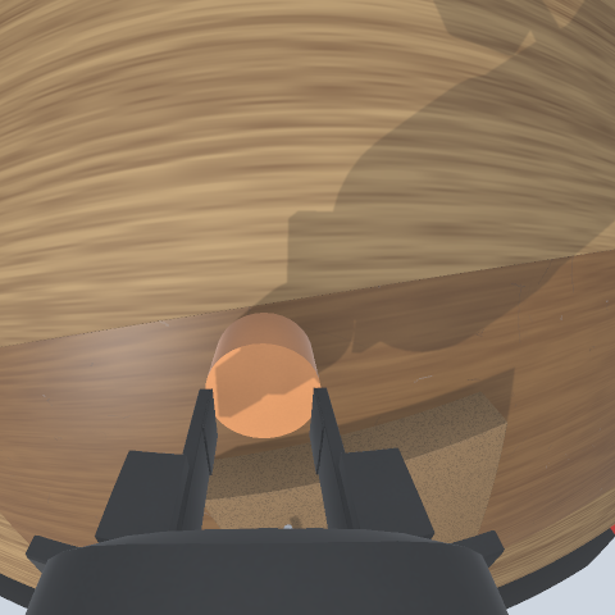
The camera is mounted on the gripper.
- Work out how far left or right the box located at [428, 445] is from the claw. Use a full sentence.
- The left-right offset of the box located at [428, 445] with respect to the end effector is 6.9 centimeters to the right.
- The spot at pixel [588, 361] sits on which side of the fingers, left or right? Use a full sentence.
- From the hand's current position, the spot at pixel [588, 361] is to the right.
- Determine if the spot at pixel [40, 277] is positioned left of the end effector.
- Yep
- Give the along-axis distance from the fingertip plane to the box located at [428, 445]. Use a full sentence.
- Looking down the gripper's axis, the fingertips are behind the box located at [428, 445] by 0.8 centimeters.
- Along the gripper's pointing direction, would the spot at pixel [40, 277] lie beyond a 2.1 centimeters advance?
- Yep
